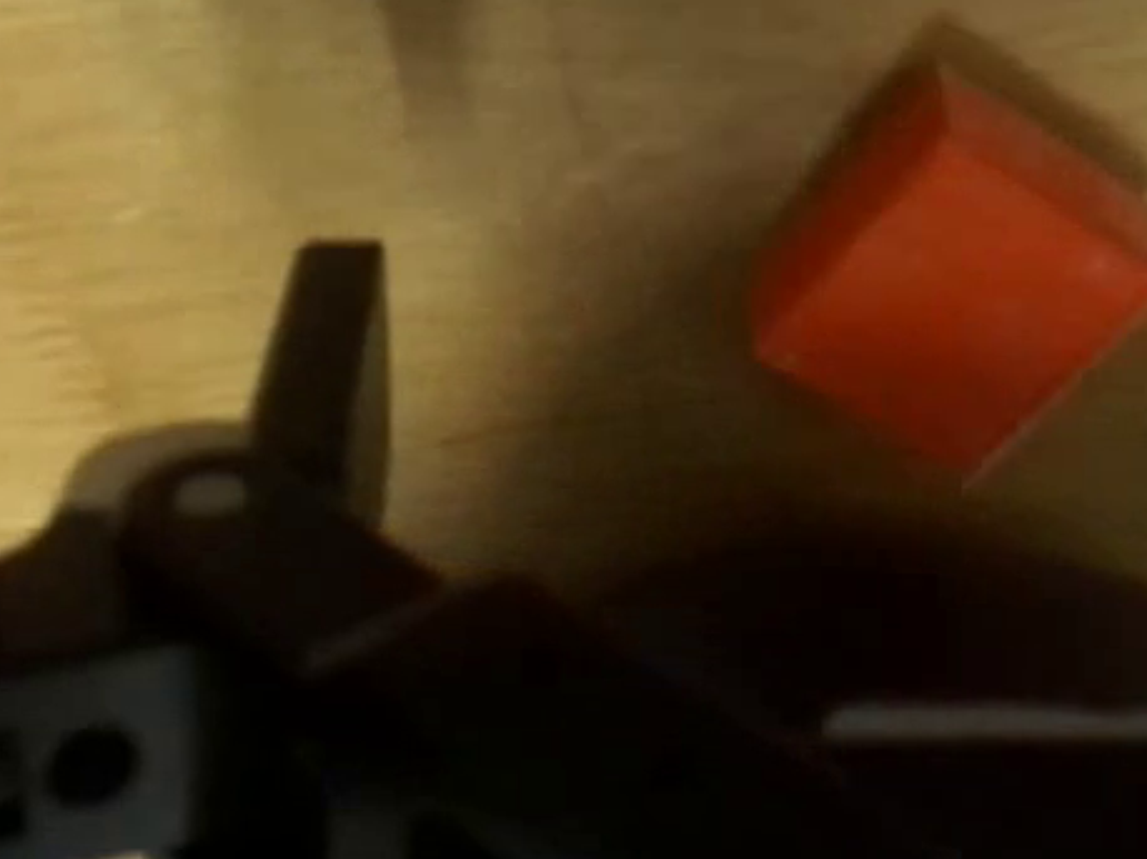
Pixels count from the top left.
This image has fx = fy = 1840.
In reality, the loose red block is 3.5 centimetres wide.
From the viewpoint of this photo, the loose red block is 18.1 centimetres away.
